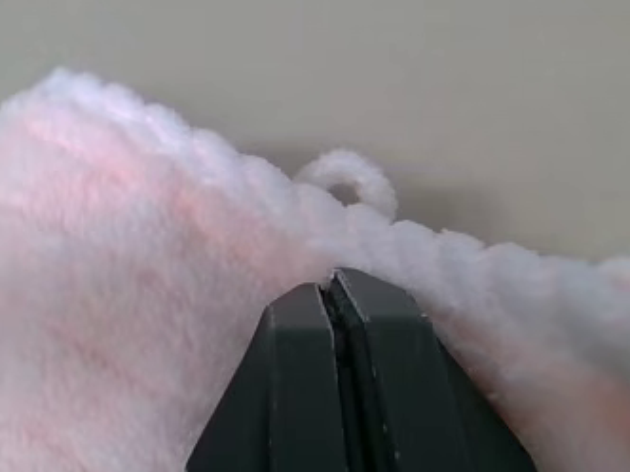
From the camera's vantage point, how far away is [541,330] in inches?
3.25

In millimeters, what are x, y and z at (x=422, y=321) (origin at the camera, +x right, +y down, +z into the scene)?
(11, 9, 76)

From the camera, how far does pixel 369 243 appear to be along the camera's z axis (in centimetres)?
10.1

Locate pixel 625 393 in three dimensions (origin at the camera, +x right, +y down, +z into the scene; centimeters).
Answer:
(3.0, 1.5, 7.5)

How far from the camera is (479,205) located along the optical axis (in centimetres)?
12.3

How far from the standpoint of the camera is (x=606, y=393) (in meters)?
0.076

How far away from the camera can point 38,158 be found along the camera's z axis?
0.132m

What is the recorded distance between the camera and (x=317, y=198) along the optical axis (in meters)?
0.109

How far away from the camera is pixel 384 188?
128mm

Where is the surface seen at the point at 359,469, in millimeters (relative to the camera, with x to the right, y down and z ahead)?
(4, 20, 64)

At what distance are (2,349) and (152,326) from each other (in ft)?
0.089

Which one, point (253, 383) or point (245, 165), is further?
point (245, 165)

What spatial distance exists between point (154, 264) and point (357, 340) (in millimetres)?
46

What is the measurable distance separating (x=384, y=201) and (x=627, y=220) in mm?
37

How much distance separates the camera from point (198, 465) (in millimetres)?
65

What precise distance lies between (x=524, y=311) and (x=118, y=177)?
6.9 centimetres

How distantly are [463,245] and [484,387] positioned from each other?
0.073 feet

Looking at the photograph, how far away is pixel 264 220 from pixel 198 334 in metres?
0.019

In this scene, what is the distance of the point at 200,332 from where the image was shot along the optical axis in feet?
0.330
